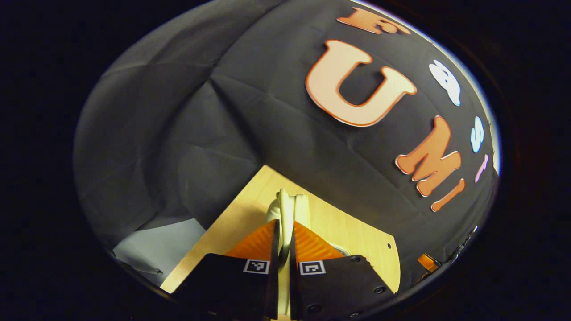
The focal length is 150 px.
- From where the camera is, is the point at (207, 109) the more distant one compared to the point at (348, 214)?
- No
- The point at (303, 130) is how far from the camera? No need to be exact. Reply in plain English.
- The point at (303, 130) appears at a camera distance of 52 centimetres.
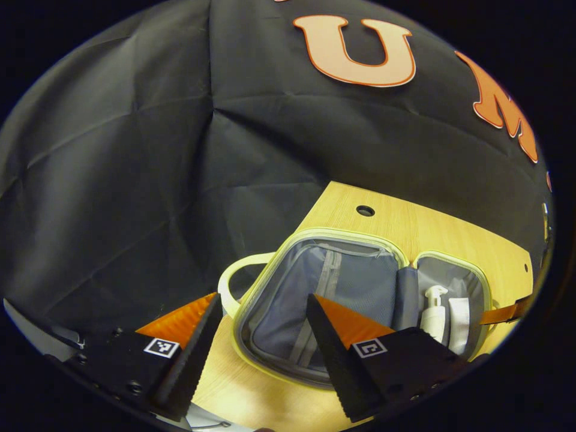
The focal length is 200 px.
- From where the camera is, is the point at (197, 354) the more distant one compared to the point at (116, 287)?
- No
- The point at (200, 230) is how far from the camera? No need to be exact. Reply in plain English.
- The point at (200, 230) appears at a camera distance of 68 centimetres.
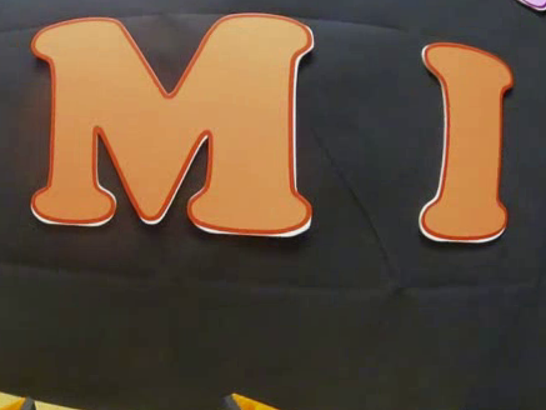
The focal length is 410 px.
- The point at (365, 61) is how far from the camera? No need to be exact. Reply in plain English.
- The point at (365, 61) appears at a camera distance of 50 centimetres.
